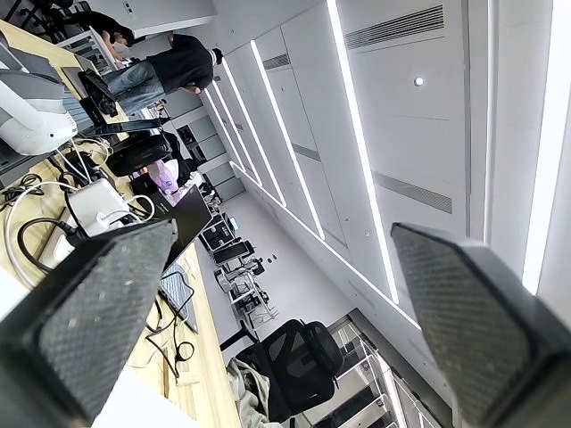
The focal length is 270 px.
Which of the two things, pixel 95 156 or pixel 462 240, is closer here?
pixel 462 240

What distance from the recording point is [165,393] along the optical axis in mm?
505

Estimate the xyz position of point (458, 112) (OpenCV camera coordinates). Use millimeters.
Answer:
(1234, -763, 1915)

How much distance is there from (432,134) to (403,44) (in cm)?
71.5

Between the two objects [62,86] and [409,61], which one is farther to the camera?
[409,61]

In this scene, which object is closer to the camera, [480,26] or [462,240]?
[462,240]

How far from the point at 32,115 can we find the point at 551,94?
201.5cm

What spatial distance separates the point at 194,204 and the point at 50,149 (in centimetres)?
48.1

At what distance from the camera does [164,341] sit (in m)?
0.617

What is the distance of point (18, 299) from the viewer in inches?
12.06

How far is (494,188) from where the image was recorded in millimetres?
1890

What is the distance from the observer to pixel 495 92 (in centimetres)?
163.1

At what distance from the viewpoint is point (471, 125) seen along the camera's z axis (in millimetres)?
1853

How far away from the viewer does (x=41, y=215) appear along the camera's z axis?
43.5cm

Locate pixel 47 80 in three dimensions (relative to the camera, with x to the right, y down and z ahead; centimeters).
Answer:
(-34.3, -20.3, 38.7)

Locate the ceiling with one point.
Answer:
(401, 106)

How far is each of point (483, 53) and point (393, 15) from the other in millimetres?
781

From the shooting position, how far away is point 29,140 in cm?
36.9
